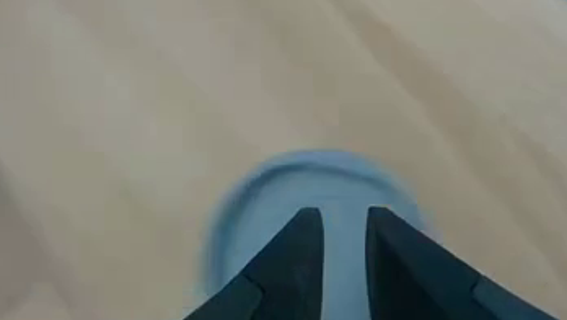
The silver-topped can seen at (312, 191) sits 16.8 centimeters from the camera.
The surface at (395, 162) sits 18.2 centimeters from the camera.
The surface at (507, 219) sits 16.8 centimeters from the camera.
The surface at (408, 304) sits 7.8 centimeters from the camera.
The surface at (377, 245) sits 9.2 centimeters from the camera.
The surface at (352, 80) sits 19.3 centimeters from the camera.
